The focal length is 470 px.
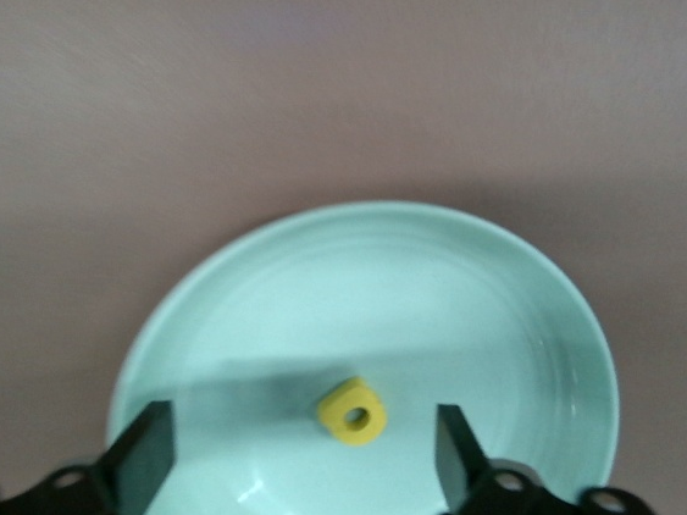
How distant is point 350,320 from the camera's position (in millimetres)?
196

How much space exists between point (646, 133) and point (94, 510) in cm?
22.8

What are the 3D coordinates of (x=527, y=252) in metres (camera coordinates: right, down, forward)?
(0.069, -0.002, 0.176)

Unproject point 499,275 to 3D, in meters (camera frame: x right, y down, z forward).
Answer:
(0.062, 0.007, 0.189)

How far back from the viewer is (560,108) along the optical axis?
190 millimetres

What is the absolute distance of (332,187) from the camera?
18.9 cm

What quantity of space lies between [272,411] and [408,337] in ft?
0.215

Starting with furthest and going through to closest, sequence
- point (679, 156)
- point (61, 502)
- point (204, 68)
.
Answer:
1. point (679, 156)
2. point (204, 68)
3. point (61, 502)

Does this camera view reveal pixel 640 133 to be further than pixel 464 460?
Yes

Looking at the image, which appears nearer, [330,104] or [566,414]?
[330,104]

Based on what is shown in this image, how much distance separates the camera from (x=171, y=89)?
17.6 centimetres

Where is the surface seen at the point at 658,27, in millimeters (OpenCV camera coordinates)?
(126, -92, 186)

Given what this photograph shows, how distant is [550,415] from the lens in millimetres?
209

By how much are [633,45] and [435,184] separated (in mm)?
97

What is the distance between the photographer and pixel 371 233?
0.181 meters

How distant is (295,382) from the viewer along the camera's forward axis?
200 millimetres

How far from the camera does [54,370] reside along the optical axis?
19.6 cm

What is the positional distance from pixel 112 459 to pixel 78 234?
0.333 feet

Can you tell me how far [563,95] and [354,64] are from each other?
86 millimetres

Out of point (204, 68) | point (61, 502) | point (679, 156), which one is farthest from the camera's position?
point (679, 156)

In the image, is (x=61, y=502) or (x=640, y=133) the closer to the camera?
(x=61, y=502)

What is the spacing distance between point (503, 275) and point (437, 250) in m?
0.028

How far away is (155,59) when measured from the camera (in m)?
0.173
